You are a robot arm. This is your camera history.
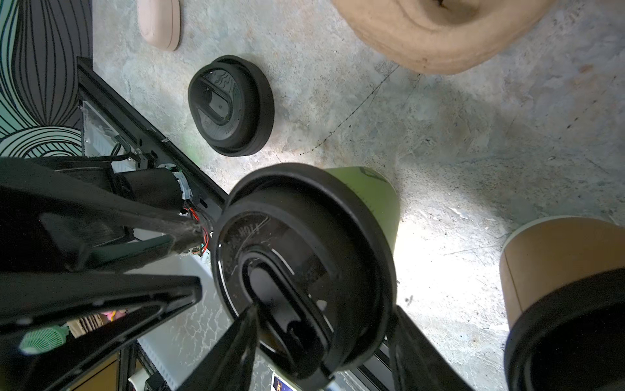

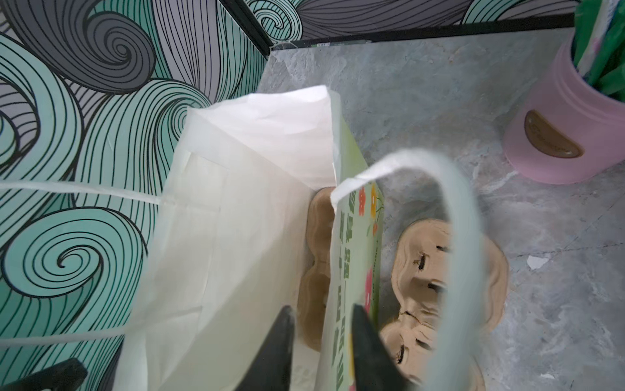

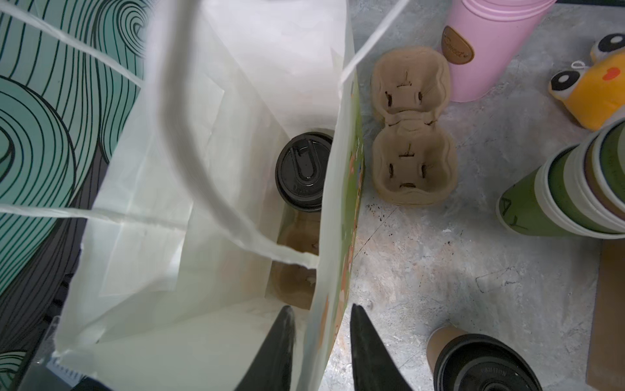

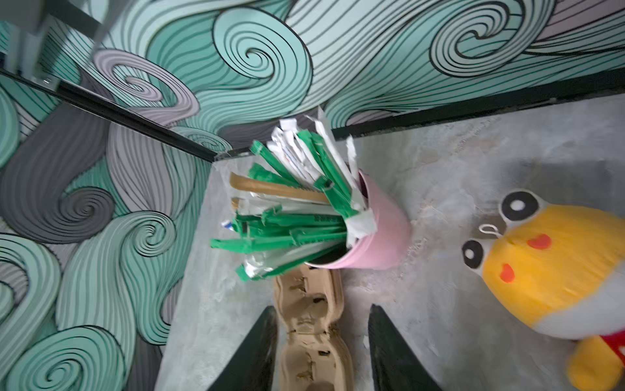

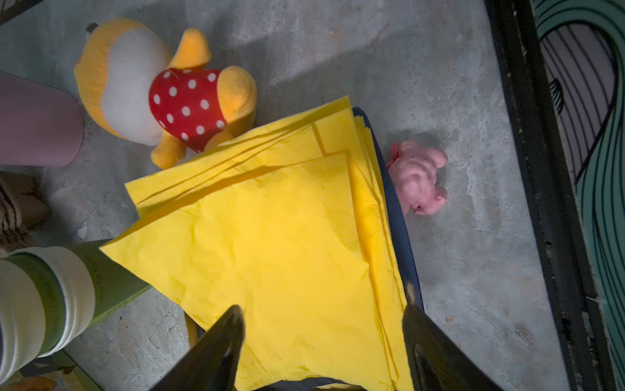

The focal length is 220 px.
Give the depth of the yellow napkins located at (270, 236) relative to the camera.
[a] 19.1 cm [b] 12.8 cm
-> a
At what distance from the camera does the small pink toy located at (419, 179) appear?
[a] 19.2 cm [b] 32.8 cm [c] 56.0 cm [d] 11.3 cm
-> a
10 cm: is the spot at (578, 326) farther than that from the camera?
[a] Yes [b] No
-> a
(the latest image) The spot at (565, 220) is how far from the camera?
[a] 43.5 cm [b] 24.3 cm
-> b
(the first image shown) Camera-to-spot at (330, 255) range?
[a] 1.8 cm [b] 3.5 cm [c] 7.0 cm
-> c
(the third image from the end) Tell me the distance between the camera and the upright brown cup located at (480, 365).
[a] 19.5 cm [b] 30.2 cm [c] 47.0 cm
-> a
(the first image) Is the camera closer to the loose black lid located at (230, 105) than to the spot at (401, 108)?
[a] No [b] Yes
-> a
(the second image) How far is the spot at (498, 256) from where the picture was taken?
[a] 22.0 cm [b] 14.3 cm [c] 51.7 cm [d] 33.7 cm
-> a
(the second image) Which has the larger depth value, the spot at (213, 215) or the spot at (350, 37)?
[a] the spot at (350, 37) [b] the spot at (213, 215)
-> a
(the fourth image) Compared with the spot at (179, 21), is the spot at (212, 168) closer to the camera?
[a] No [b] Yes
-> a
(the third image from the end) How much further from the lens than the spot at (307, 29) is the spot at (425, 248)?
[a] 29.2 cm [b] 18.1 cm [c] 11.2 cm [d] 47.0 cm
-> b
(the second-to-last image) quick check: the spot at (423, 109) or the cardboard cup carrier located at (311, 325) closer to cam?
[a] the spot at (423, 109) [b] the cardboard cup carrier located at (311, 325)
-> b
